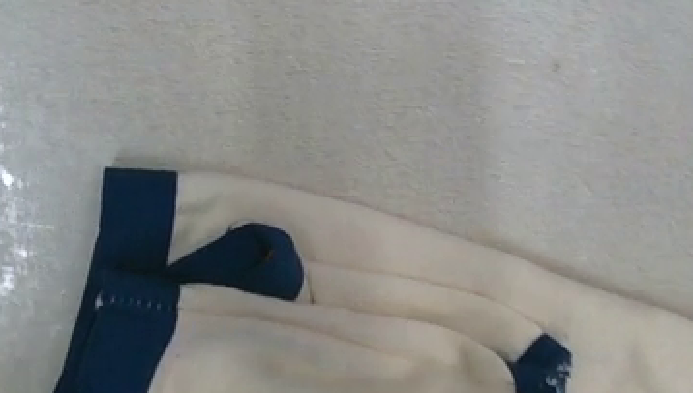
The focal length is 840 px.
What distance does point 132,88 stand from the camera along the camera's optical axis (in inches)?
7.09

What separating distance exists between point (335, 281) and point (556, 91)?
66 mm

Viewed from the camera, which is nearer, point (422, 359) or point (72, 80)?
point (72, 80)

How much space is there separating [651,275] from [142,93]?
12.8 centimetres

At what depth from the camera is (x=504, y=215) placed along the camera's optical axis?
7.75 inches

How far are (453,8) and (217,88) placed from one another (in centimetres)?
5.3

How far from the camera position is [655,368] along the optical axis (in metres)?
0.211

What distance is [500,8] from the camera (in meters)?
0.183

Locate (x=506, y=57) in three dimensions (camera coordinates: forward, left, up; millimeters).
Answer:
(186, -35, 31)

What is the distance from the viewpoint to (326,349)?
19.9 centimetres

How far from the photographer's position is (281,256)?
0.188m

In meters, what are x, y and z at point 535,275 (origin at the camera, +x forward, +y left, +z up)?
(0.202, -0.046, -0.019)

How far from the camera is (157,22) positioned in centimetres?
17.7

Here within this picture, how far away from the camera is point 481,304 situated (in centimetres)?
20.2

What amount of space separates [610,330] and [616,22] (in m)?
0.075

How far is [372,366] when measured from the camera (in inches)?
7.94

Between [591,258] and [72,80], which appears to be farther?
[591,258]

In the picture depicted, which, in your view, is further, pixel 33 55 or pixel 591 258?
pixel 591 258

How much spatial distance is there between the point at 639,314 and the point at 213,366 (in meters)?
0.106

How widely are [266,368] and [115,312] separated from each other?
42mm

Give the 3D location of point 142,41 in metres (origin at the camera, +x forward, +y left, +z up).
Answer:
(0.178, 0.042, 0.032)
